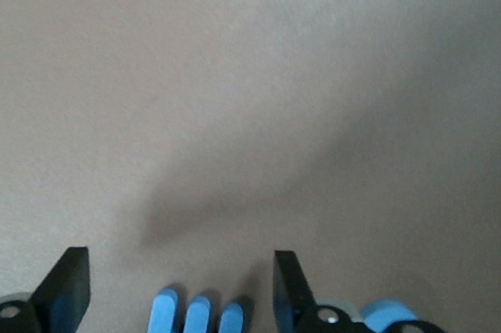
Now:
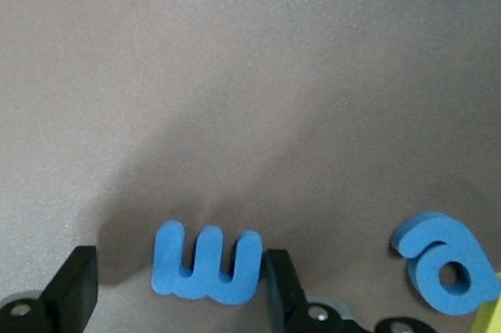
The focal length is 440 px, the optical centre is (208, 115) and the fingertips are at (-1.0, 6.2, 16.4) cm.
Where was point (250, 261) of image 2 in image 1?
[232, 330]
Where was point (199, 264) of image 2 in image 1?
[188, 330]
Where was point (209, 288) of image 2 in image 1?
out of view
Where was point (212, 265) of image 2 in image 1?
[199, 331]
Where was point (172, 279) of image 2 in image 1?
out of view
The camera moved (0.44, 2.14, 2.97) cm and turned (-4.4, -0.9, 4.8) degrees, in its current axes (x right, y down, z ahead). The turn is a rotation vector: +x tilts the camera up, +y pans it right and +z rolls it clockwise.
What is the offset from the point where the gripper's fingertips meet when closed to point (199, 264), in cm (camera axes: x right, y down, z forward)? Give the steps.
Same point in image 1: (188, 330)
Lens distortion: small, but the point shifts too little to triangulate reliably
Depth by eye: about 14.8 cm
Right of the camera = (x - centre x) * depth / focal length = (199 - 208) * 14.8 / 440 = -0.3 cm
Down from the camera = (y - centre y) * depth / focal length = (264 - 115) * 14.8 / 440 = 5.0 cm
Offset = (right, down, depth) - fingertips = (-0.3, 5.0, 14.8) - (-1.0, 6.2, 16.4) = (0.7, -1.2, -1.6) cm
Between the fingers? maybe
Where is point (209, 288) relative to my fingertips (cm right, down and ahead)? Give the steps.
Same point in image 1: out of view, so can't triangulate
Depth by eye: about 14.8 cm
Right of the camera = (x - centre x) * depth / focal length = (209 - 208) * 14.8 / 440 = 0.0 cm
Down from the camera = (y - centre y) * depth / focal length = (288 - 115) * 14.8 / 440 = 5.8 cm
Offset = (right, down, depth) - fingertips = (0.0, 5.8, 14.8) - (-1.0, 6.2, 16.4) = (1.0, -0.4, -1.6) cm
Between the fingers? yes
